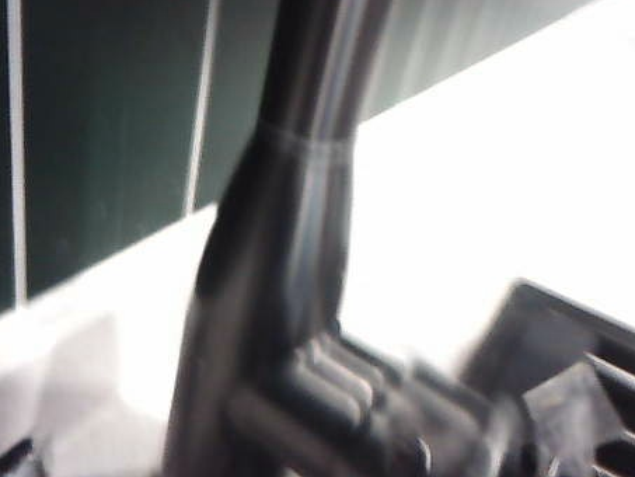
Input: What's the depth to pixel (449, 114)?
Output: From the lens, pixel (449, 114) is about 50.7 cm away.
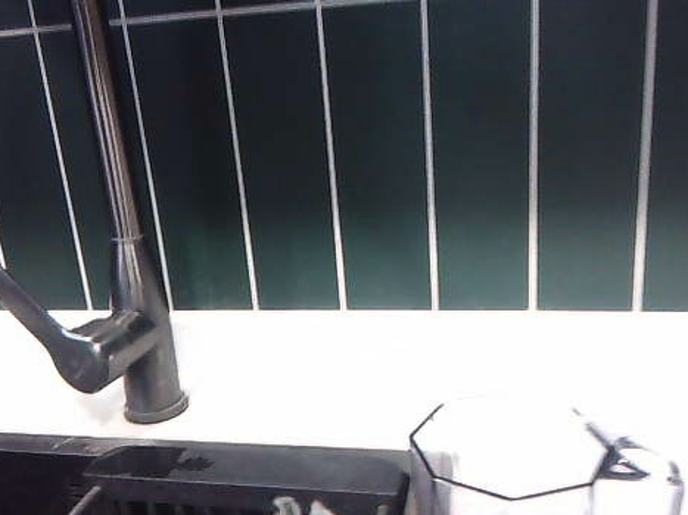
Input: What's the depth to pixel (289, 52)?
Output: From the lens, pixel (289, 52) is about 51.8 cm away.
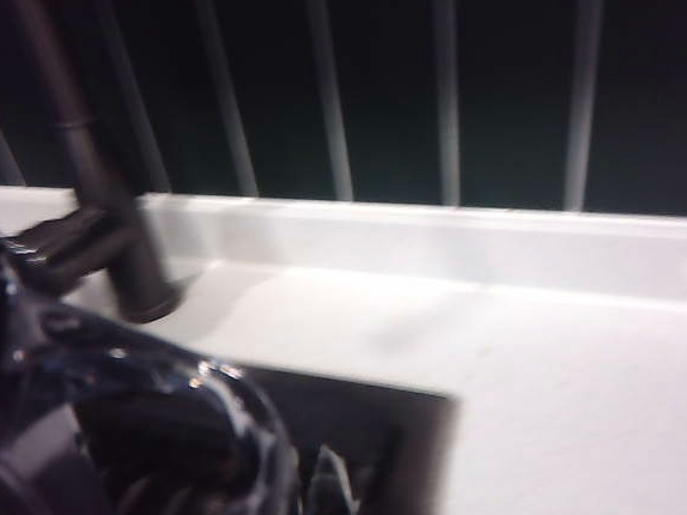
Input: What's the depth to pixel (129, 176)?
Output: From the lens, pixel (129, 176) is about 37.2 cm away.
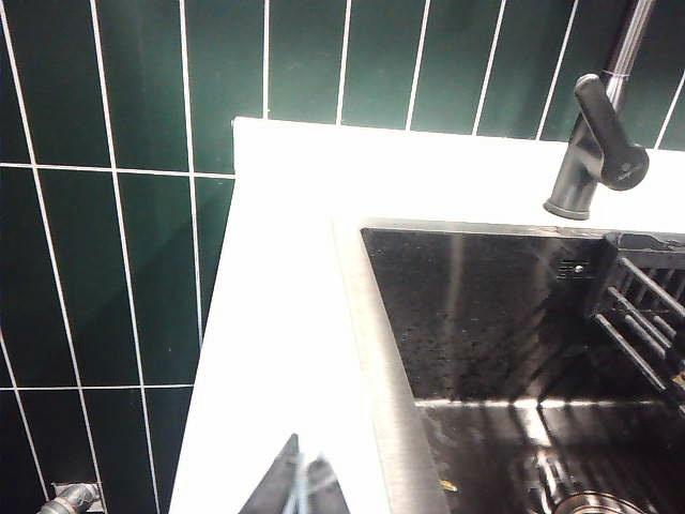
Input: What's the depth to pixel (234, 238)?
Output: From the lens, pixel (234, 238) is about 38.4 cm away.
